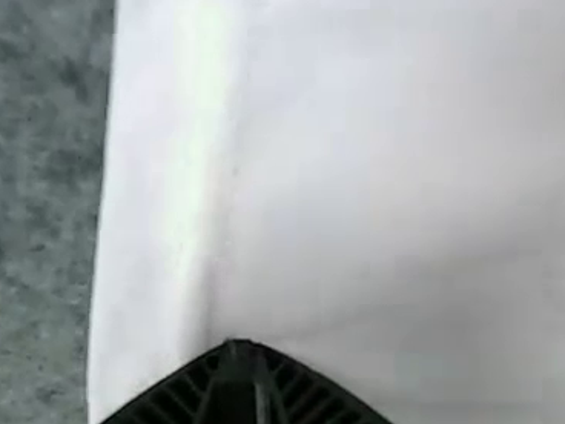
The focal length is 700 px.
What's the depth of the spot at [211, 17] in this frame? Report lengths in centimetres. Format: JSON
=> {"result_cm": 10.8}
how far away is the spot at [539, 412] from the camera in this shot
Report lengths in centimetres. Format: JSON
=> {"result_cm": 13.0}
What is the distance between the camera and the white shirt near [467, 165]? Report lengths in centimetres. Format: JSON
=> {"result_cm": 11.5}
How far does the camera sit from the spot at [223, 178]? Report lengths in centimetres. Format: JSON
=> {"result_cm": 11.6}
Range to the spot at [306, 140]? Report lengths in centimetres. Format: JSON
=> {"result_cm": 11.4}
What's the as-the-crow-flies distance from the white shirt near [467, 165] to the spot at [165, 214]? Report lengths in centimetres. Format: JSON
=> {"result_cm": 5.1}
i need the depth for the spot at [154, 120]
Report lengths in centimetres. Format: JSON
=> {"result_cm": 11.3}
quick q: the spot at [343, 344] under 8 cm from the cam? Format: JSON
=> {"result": false}
